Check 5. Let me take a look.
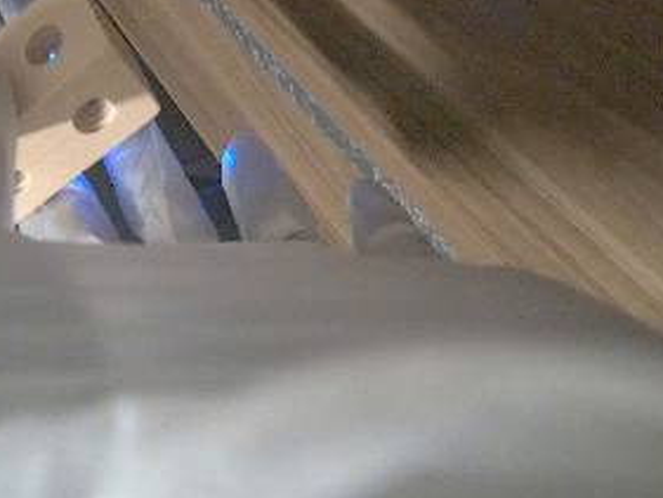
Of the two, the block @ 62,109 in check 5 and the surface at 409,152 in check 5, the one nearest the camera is the block @ 62,109 in check 5.
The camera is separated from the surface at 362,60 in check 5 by 20.8 centimeters.
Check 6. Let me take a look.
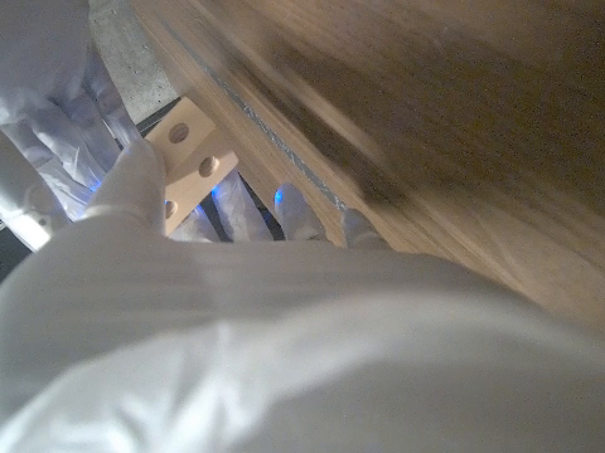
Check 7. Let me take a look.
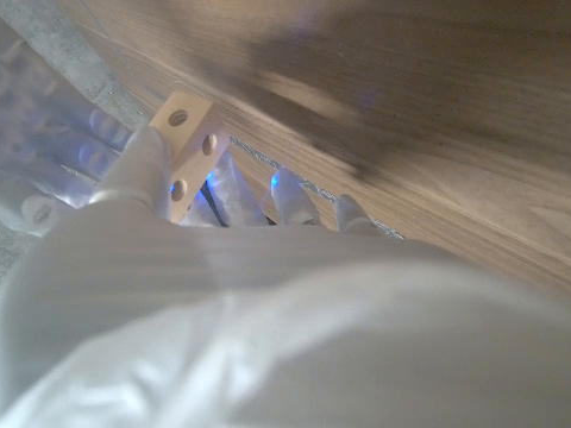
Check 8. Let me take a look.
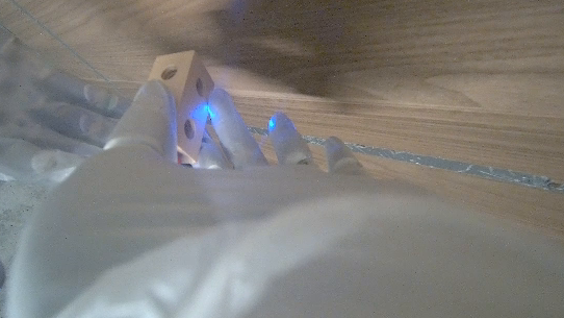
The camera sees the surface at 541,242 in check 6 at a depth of 12.4 centimeters.
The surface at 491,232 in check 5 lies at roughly 20.8 centimeters from the camera.
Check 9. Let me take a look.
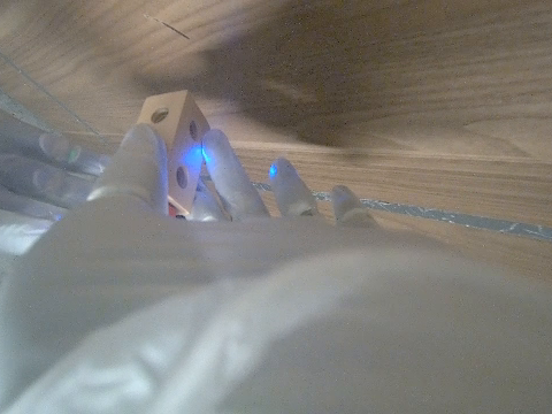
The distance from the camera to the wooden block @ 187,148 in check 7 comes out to 12.3 centimeters.
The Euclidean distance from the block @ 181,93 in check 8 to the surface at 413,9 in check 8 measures 13.0 centimeters.
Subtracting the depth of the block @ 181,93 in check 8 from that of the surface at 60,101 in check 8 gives 3.7 centimeters.
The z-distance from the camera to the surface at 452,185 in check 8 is 25.8 centimeters.
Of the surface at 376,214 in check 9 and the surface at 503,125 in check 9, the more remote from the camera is the surface at 376,214 in check 9.
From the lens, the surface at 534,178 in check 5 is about 17.4 centimeters away.
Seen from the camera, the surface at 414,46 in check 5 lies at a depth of 18.0 centimeters.
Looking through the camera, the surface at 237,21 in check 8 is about 18.4 centimeters away.
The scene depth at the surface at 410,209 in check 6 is 17.9 centimeters.
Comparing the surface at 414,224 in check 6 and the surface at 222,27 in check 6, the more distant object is the surface at 222,27 in check 6.
